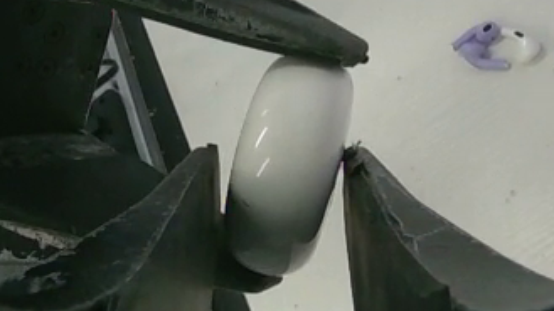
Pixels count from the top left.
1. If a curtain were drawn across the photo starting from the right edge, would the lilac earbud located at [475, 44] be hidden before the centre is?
yes
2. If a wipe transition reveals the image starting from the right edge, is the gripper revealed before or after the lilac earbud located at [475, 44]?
after
